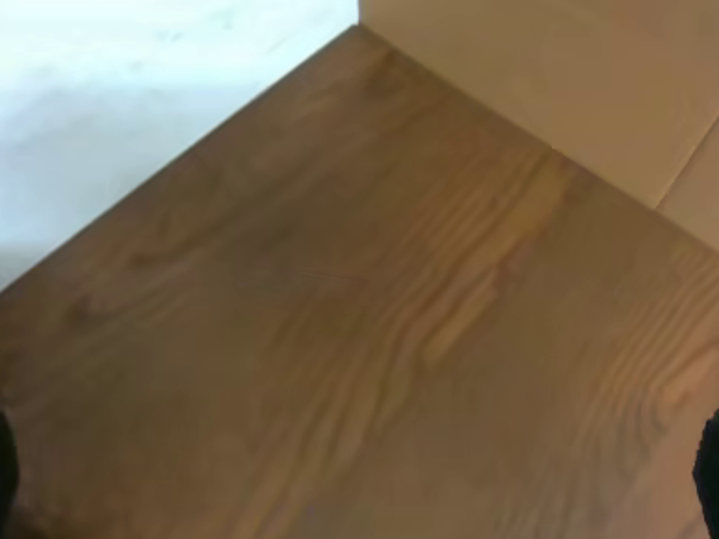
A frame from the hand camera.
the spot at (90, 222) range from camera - 618 mm
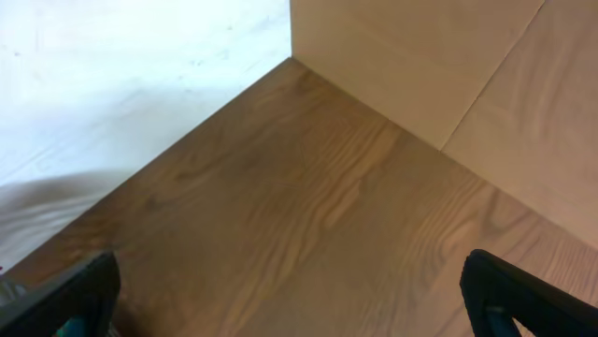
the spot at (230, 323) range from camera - 464 mm
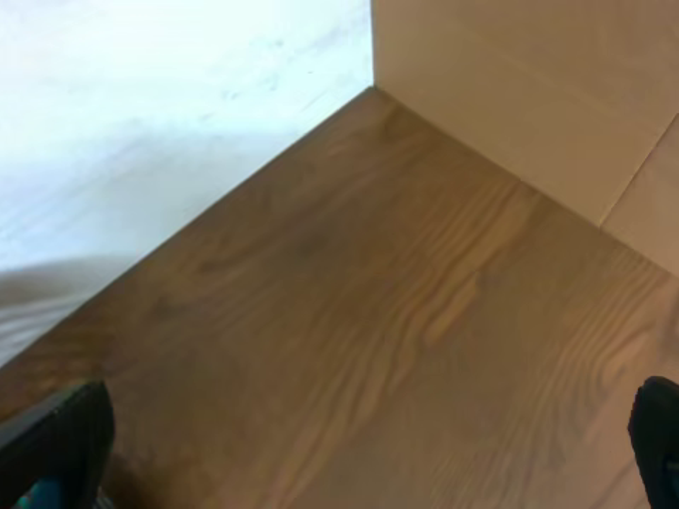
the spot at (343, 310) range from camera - 559 mm
